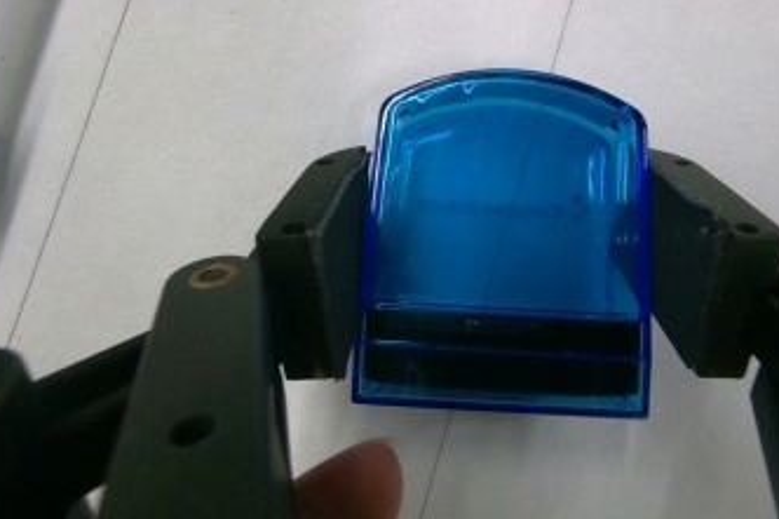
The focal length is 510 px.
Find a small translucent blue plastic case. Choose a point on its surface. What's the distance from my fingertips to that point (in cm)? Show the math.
Where the fingertips would meet: pixel (487, 215), depth ≈ 10.8 cm
Small translucent blue plastic case: pixel (507, 275), depth ≈ 8.4 cm
Forward = object depth - fingertip depth = 8.4 - 10.8 = -2.4 cm
Right of the fingertips ≈ 0.2 cm
Down from the fingertips ≈ 1.1 cm
Straight-line distance = sqrt(forward^2 + right^2 + down^2) = sqrt((-2.4)^2 + 0.2^2 + 1.1^2) = 2.6 cm
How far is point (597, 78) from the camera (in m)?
0.110
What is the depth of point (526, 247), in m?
0.085
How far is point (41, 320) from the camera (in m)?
0.106
